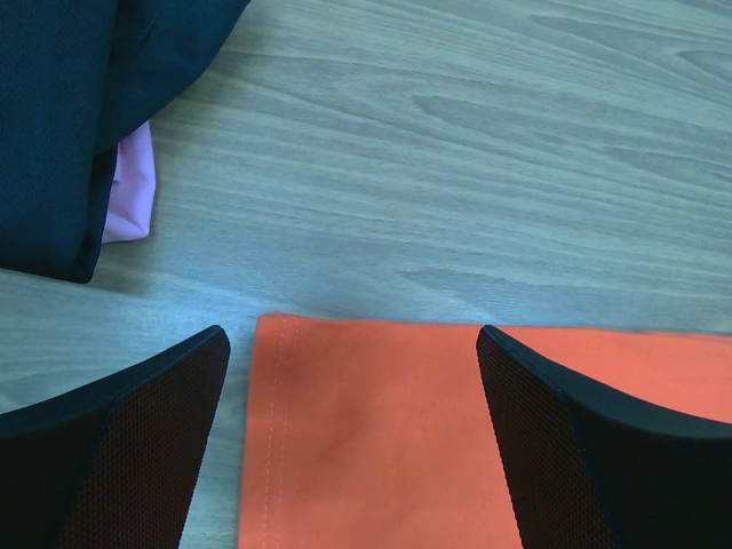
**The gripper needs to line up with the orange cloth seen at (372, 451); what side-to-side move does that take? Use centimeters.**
Estimate: 0.8cm to the right.

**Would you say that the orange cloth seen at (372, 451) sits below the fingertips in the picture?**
Yes.

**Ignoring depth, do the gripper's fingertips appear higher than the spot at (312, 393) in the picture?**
Yes.

